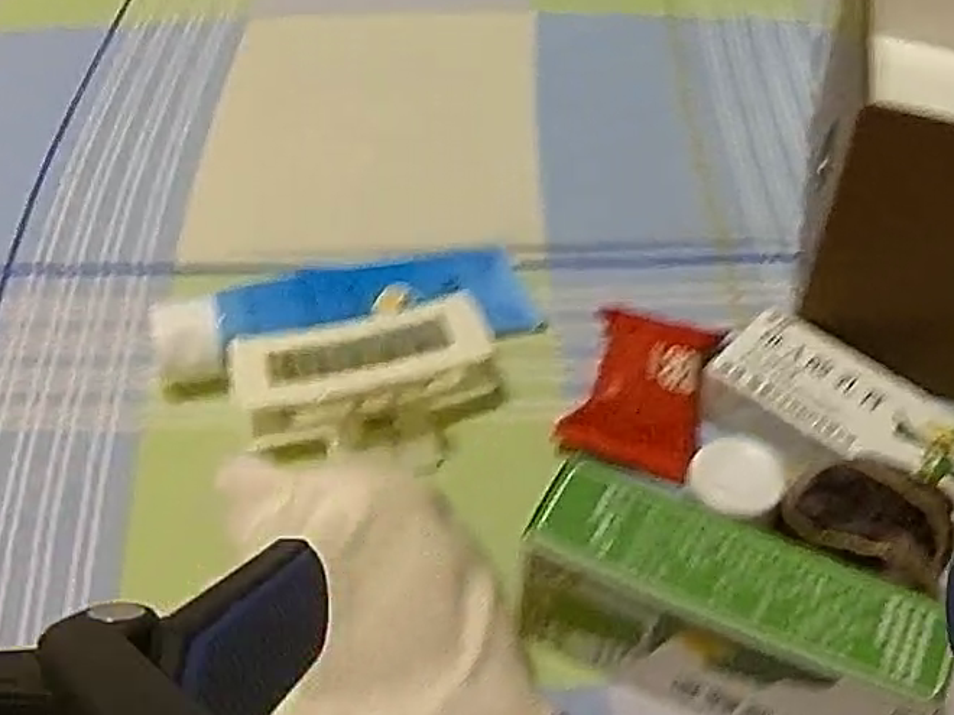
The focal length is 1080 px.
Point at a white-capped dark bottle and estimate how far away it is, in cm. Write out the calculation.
Location: (735, 480)
Edge pixels: (695, 454), (781, 497)
Size in the image = sqrt((781 - 695)**2 + (497 - 454)**2) = 96 px
Physical size ~ 2.7 cm
Depth = focal length * physical size / size in the image = 1080 * 2.7 / 96 = 30.4 cm
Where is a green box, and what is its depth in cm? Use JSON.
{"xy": [742, 616], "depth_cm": 25.8}
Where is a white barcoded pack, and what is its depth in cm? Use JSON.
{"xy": [366, 370], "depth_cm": 33.2}
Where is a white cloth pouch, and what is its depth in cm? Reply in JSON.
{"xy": [393, 631], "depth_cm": 26.1}
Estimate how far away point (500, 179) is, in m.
0.444
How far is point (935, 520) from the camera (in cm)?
28.7
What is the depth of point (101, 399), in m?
0.343
